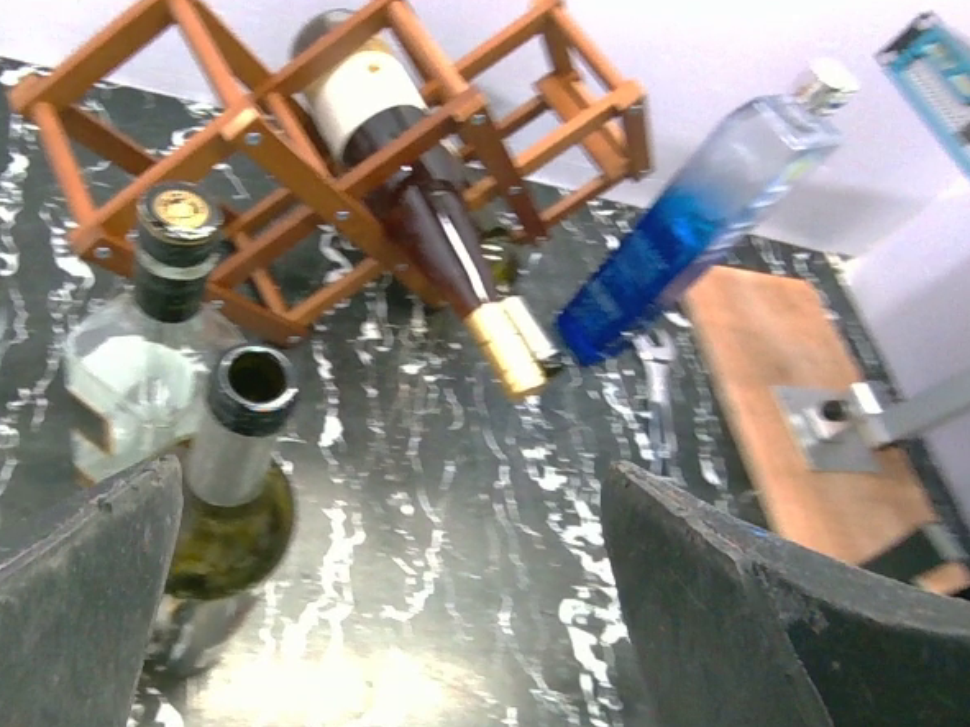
Input: For the rack at (x=260, y=127), what's the left/right correction for the gripper? Answer in m. A rough figure will do.
Output: 0.07 metres to the left
Input: In the left-right direction, how far is the wine bottle at (x=366, y=102) from the fingers? Answer in m. A rough figure will do.
Output: 0.02 metres to the left
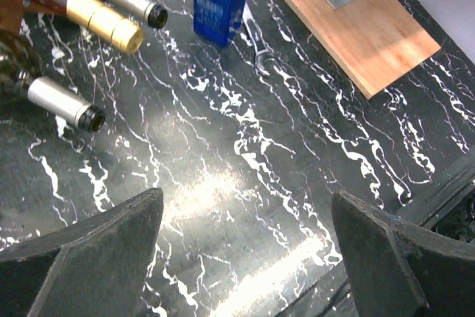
Input: For the blue bottle at (x=218, y=13), what's the left/right correction for the gripper? Answer in m. A rough figure will do.
Output: 0.04 metres to the left
